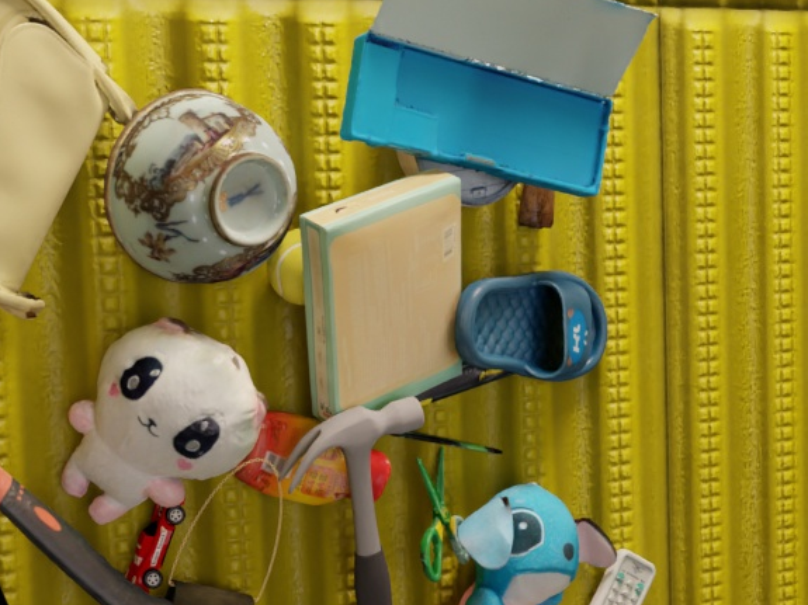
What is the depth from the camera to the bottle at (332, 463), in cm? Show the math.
Edge pixels: (259, 433), (383, 493)
True size across the view ≈ 11.8 cm
Size in the image = √((383 − 259)² + (493 − 433)²) = 138 px
Focal length ≈ 1290 px
Distance = focal length × true size ÷ size in the image = 1290 × 11.8 ÷ 138 = 110.3 cm
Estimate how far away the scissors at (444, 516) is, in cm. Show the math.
Edge pixels: (417, 458), (442, 579)
True size across the view ≈ 11.2 cm
Size in the image = √((442 − 417)² + (579 − 458)²) = 124 px
Distance = focal length × true size ÷ size in the image = 1290 × 11.2 ÷ 124 = 116.5 cm
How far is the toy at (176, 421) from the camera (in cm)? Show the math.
Edge pixels: (163, 318), (163, 506)
True size across the view ≈ 15.1 cm
Size in the image = 506 − 318 = 188 px
Distance = focal length × true size ÷ size in the image = 1290 × 15.1 ÷ 188 = 103.6 cm
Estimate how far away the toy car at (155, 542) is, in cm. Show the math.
Edge pixels: (174, 505), (144, 590)
True size across the view ≈ 7.4 cm
Size in the image = √((174 − 144)² + (590 − 505)²) = 90 px
Distance = focal length × true size ÷ size in the image = 1290 × 7.4 ÷ 90 = 106.1 cm
